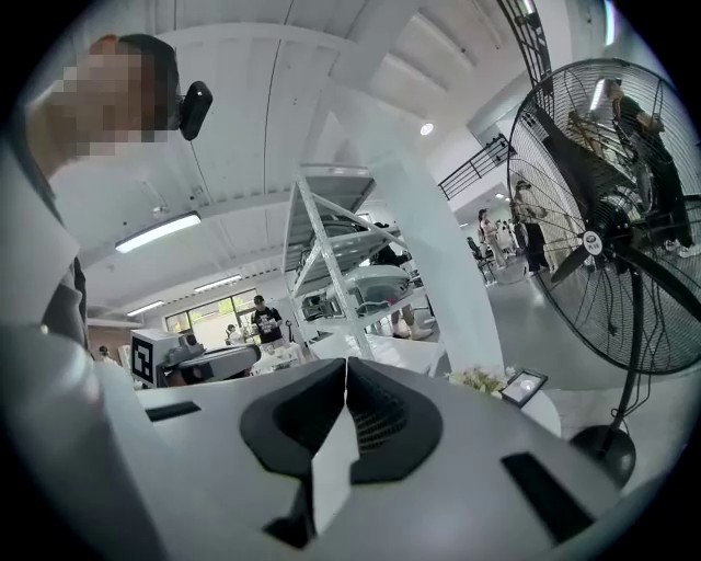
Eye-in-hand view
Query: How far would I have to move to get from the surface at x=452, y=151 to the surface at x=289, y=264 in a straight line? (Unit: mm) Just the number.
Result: 5984
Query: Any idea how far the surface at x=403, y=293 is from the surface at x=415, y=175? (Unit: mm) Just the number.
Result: 652
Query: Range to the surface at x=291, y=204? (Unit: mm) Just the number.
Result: 1004
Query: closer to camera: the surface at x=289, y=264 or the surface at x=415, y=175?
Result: surface at x=415, y=175
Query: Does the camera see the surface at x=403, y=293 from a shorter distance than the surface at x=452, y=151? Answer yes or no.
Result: yes
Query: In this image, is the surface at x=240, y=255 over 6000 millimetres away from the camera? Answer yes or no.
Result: no
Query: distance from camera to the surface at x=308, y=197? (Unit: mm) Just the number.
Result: 749
